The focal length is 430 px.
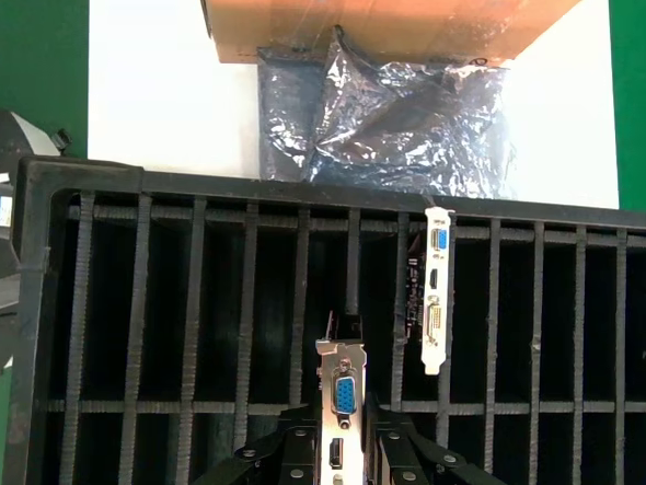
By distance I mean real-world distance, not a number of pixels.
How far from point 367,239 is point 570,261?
17.3 centimetres

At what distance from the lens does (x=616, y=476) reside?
34.9 centimetres

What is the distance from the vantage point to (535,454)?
0.34m

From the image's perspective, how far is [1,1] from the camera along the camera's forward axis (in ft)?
1.40

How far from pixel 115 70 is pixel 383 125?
279 millimetres

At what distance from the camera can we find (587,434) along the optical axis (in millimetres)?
369

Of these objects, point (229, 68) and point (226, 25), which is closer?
point (226, 25)

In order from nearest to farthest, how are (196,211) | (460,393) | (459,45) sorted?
1. (196,211)
2. (460,393)
3. (459,45)

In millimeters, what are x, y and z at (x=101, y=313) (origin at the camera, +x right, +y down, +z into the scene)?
(-167, 54, 320)

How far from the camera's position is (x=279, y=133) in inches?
17.34

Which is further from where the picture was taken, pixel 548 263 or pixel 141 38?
pixel 141 38

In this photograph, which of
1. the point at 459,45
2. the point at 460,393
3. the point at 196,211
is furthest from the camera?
the point at 459,45

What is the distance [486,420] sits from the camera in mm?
337

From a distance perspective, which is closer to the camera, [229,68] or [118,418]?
[118,418]

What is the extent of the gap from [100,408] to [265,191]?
19.2 centimetres

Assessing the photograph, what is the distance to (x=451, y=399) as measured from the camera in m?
0.34

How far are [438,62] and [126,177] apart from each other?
0.34 metres

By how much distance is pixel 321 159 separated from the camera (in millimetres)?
417

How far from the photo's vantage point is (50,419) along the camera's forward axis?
0.29 metres

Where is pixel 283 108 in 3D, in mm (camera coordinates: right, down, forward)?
(-41, -136, 439)

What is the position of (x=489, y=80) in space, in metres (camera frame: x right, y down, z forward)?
(0.184, -0.178, 0.472)

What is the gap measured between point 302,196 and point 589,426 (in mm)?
317

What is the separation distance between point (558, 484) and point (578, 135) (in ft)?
1.25
